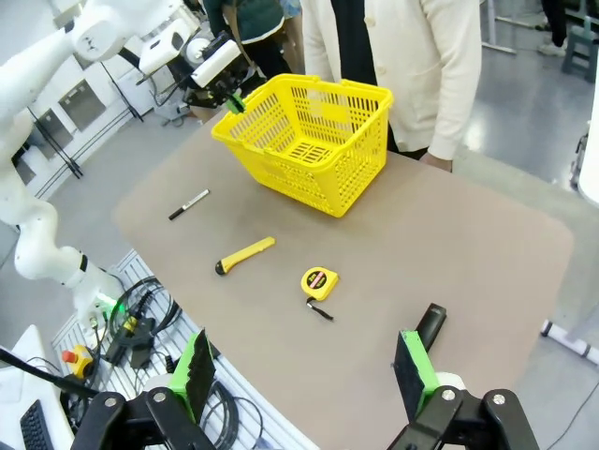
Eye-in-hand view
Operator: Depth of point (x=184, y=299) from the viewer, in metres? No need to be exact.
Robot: I'd say 0.72 m.
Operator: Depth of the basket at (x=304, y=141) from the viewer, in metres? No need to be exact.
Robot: I'd say 0.91 m.
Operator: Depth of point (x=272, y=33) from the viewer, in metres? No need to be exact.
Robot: I'd say 2.00 m.
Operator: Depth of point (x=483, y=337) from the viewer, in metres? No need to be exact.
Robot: I'd say 0.48 m.
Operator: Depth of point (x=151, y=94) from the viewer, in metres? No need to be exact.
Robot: I'd say 3.97 m.
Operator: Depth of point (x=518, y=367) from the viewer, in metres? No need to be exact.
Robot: I'd say 0.43 m.
